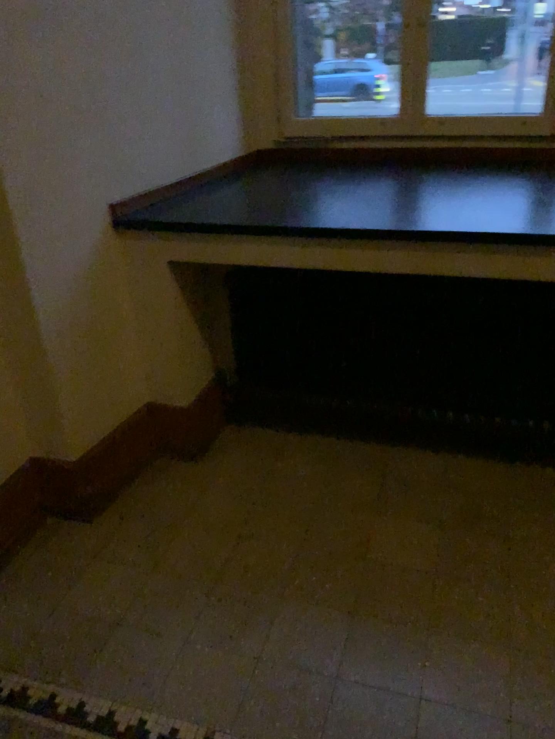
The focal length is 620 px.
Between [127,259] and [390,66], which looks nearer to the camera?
[127,259]

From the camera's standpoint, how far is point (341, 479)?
218 cm

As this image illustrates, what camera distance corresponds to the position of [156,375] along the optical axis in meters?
2.23

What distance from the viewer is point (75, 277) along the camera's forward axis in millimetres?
1871

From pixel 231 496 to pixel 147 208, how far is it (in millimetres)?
1017

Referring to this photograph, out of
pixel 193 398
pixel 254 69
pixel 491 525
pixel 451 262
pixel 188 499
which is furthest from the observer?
pixel 254 69

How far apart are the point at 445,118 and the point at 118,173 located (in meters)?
1.33

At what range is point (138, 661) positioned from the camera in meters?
1.57

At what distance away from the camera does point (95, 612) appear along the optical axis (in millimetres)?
1710

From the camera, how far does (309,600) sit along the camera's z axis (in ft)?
5.62

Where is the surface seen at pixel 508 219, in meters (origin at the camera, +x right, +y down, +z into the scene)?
(0.70, -0.43, 1.85)

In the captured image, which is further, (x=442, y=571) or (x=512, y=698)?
(x=442, y=571)

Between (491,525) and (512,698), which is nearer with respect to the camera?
(512,698)

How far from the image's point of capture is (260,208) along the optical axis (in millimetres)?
2582

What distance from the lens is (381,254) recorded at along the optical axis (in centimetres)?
176

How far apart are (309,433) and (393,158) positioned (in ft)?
3.99

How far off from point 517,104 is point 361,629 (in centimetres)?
197

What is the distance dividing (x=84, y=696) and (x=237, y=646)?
1.26 ft

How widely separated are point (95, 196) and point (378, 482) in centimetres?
133

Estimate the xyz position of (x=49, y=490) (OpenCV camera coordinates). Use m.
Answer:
(-0.75, 0.43, 2.03)

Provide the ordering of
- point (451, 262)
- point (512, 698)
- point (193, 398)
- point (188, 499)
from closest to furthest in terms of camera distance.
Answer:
point (512, 698) < point (451, 262) < point (188, 499) < point (193, 398)

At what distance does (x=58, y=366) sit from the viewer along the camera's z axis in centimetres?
186

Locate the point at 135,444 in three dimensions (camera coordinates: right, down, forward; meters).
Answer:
(-0.50, 0.30, 2.22)
